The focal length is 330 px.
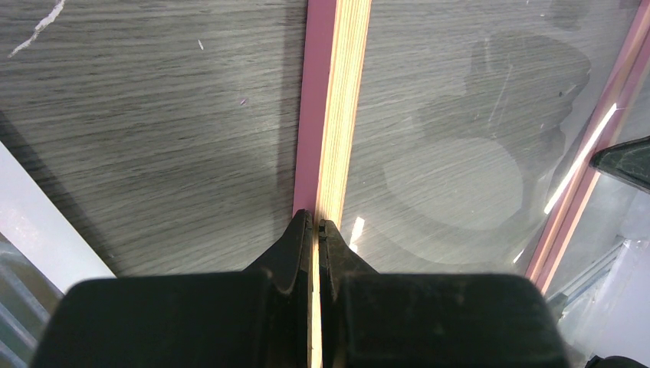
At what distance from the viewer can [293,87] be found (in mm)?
139

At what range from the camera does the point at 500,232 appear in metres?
0.304

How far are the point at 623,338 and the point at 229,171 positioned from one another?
2.838ft

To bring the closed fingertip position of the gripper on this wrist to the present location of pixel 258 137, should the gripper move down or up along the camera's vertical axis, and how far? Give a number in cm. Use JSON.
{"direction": "up", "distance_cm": 3.8}

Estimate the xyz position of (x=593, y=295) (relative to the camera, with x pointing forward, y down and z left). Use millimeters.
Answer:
(637, 216, -522)

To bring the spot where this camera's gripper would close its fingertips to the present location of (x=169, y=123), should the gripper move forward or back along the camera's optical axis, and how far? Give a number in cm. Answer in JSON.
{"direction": "back", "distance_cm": 3.0}

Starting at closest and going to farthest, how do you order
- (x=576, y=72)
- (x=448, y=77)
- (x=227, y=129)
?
1. (x=227, y=129)
2. (x=448, y=77)
3. (x=576, y=72)

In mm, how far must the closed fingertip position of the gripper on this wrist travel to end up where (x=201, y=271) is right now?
59

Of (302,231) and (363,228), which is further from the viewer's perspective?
(363,228)

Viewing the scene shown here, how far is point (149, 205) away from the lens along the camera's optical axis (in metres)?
0.126

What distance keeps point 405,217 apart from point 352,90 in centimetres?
11.0

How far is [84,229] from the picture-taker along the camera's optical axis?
0.117 meters

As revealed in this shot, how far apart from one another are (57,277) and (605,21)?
379 mm

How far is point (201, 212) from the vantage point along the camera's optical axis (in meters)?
0.139

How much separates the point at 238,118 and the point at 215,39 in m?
0.030

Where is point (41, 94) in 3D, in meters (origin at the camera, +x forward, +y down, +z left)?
(0.097, -0.027, 0.084)

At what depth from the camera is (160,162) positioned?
12.3 cm

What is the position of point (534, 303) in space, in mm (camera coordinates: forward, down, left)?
(32, 12, -21)

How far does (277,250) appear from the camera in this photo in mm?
101

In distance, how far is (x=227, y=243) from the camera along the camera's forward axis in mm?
151

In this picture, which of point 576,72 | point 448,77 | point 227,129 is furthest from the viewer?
point 576,72

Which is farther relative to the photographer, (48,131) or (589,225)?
(589,225)

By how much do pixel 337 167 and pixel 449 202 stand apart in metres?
0.128

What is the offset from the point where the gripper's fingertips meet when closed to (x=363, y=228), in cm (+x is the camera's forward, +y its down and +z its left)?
(4.8, 0.8, -2.6)

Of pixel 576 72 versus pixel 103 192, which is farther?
pixel 576 72

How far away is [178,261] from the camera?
14.2 cm

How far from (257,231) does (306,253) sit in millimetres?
54
